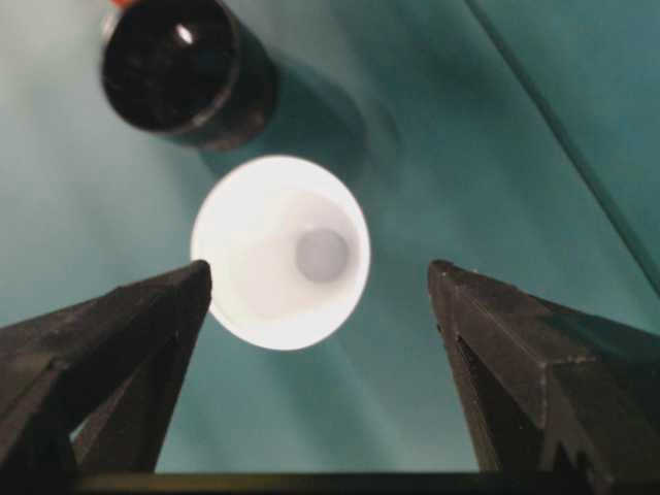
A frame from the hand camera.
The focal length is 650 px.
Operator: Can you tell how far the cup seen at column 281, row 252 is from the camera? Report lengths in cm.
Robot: 34.4 cm.
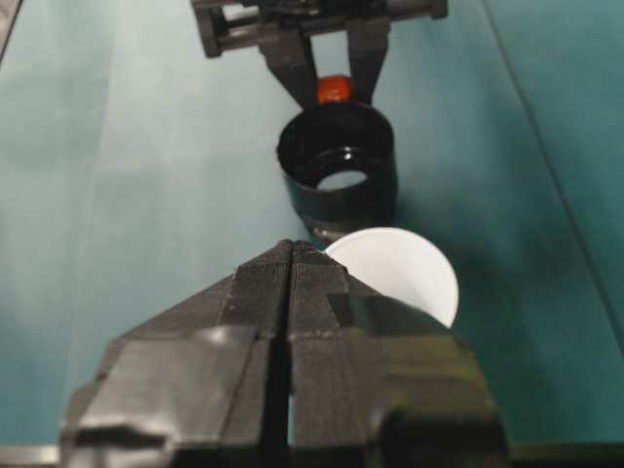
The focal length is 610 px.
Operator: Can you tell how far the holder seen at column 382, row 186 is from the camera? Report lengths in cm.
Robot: 36.9 cm.
